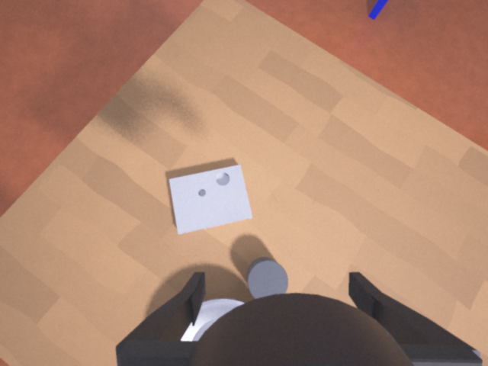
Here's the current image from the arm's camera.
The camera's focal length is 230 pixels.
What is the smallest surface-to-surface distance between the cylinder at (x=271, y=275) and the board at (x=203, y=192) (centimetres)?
5
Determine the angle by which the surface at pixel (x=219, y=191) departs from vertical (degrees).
90
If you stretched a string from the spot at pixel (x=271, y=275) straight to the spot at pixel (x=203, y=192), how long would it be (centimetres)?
12
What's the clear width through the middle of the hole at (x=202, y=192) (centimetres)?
1
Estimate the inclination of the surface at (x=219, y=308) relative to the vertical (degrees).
54
